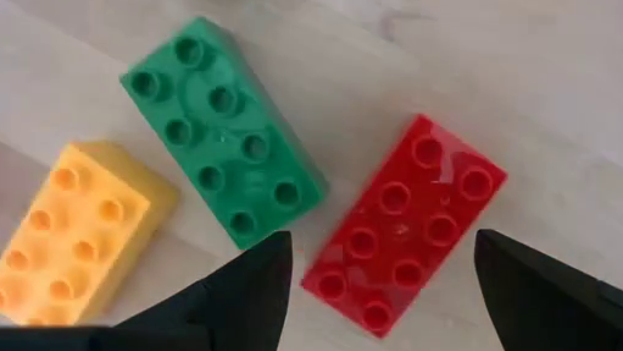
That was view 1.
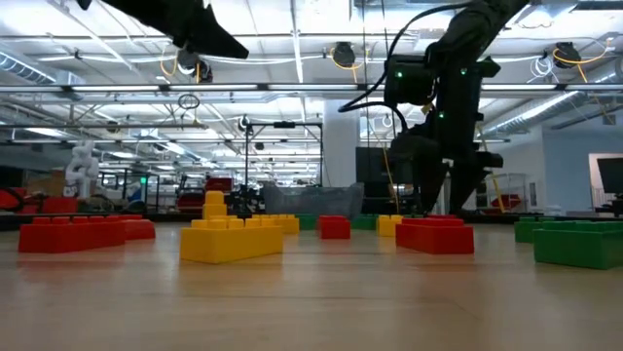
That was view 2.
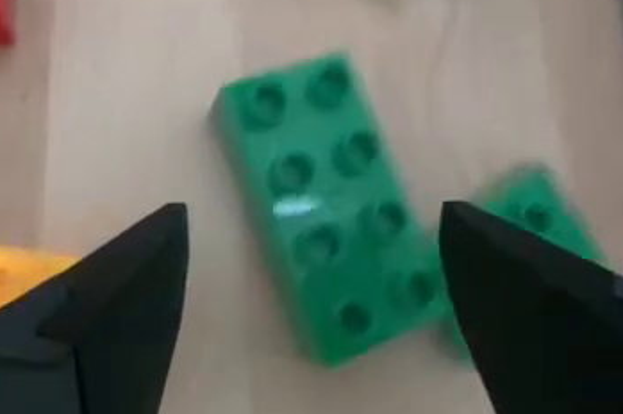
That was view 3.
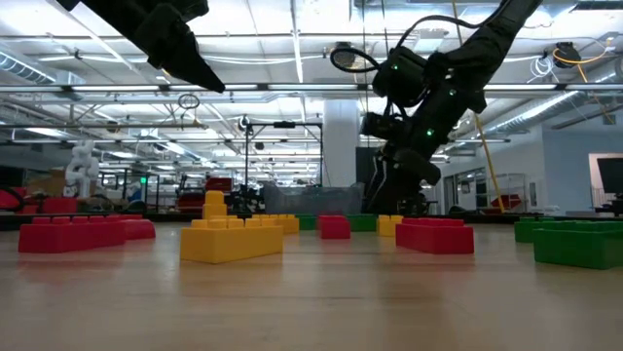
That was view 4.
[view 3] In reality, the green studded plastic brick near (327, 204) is 33 mm wide.
